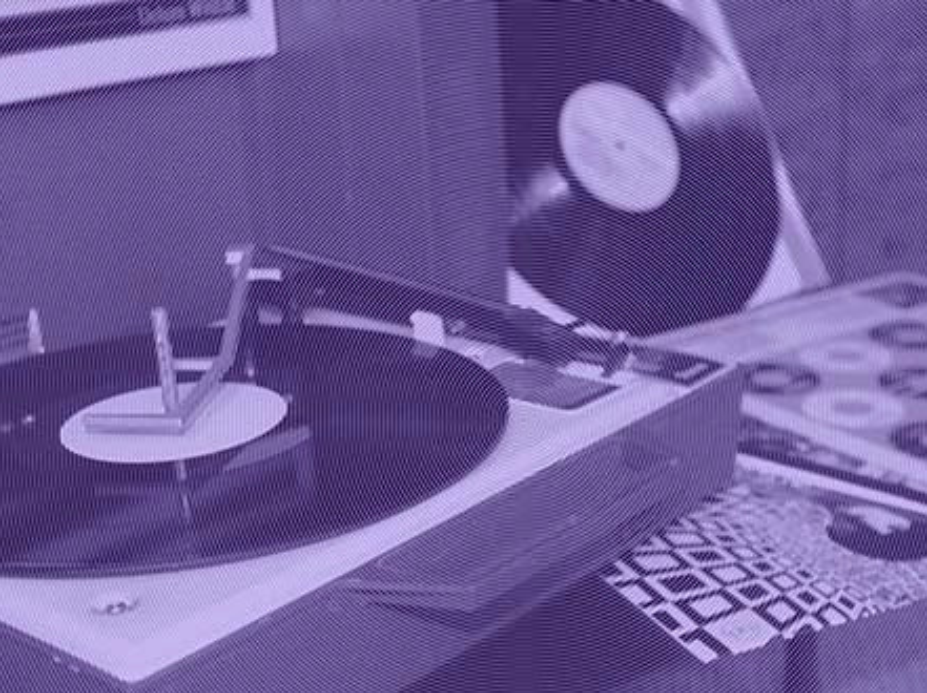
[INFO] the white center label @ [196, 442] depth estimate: 89.9 centimeters
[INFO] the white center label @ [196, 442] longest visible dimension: 10.0 centimeters
